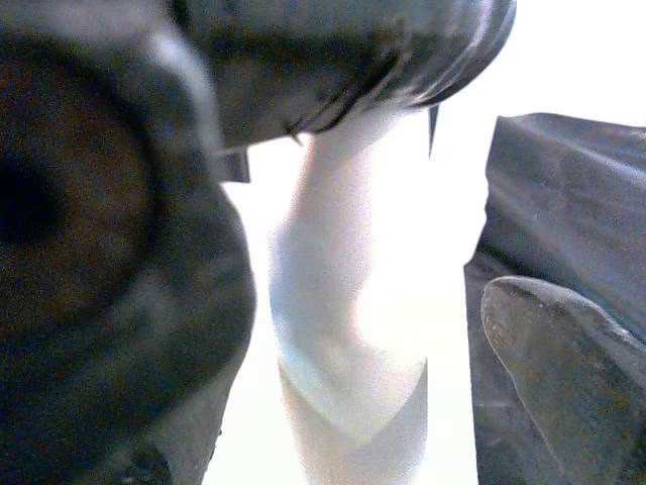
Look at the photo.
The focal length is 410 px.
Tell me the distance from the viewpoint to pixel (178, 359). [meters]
0.064 m

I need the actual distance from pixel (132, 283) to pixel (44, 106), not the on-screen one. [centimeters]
3.6 cm

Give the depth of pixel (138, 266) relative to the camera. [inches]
2.4 in

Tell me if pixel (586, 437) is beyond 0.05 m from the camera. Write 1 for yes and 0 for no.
1

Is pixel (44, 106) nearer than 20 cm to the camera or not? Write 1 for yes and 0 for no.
1

